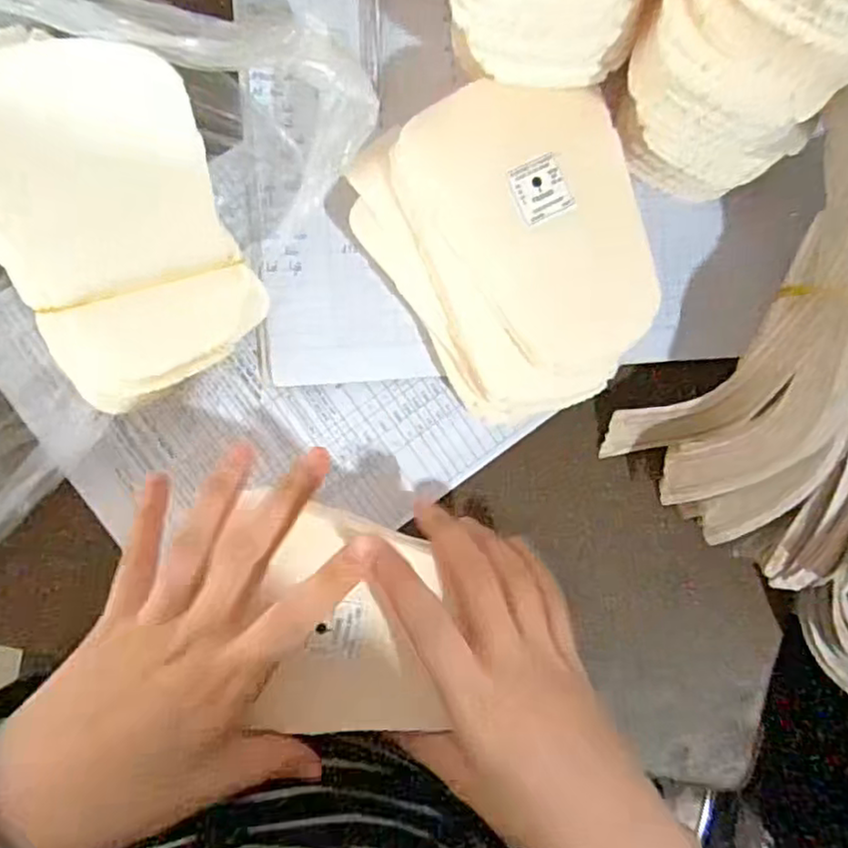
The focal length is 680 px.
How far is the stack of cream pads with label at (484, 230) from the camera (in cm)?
34.4
